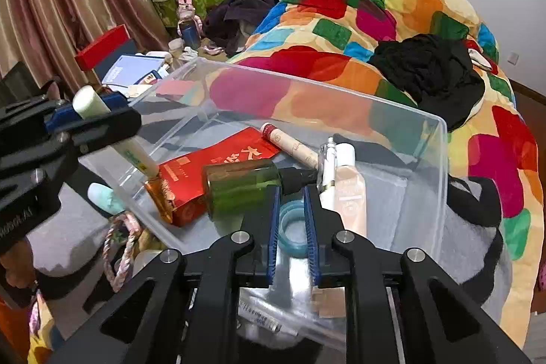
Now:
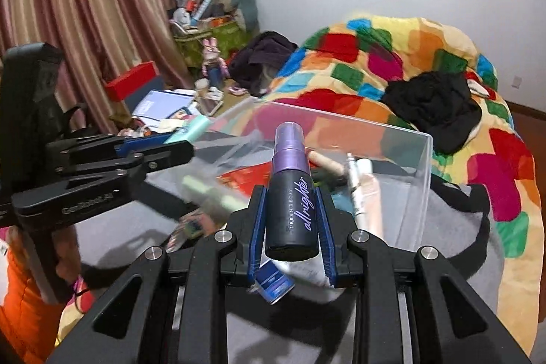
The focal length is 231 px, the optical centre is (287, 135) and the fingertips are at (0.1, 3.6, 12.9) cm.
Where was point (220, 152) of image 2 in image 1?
[166, 129]
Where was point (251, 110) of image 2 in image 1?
[203, 73]
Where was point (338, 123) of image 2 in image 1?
[314, 90]
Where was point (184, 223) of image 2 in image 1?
[112, 229]
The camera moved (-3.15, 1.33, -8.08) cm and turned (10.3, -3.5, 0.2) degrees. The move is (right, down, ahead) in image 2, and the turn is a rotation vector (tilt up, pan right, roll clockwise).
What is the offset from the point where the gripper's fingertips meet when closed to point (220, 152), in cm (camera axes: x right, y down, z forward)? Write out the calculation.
Same point in image 1: (166, 129)
Lens distortion: too large to triangulate
Depth by eye ≈ 30.8 cm
Right of the camera ≈ -9.1 cm
Down from the camera ≈ 2.3 cm
Offset = (right, down, depth) − fingertips = (-9.1, 2.3, 30.8) − (0.1, 3.6, 12.9) = (-9.2, -1.3, 17.9) cm
Is that point where the fingertips would close? no
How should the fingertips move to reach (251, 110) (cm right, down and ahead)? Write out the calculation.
Same point in image 1: (203, 73)
Lens distortion: too large to triangulate
Depth by eye ≈ 34.1 cm
Right of the camera = (x − centre x) × depth / focal length = (251 − 287) × 34.1 / 231 = -5.3 cm
Down from the camera = (y − centre y) × depth / focal length = (110 − 135) × 34.1 / 231 = -3.7 cm
Offset = (right, down, depth) − fingertips = (-5.3, -3.7, 34.1) − (0.1, 3.6, 12.9) = (-5.4, -7.3, 21.2) cm
Is that point where the fingertips would close? no
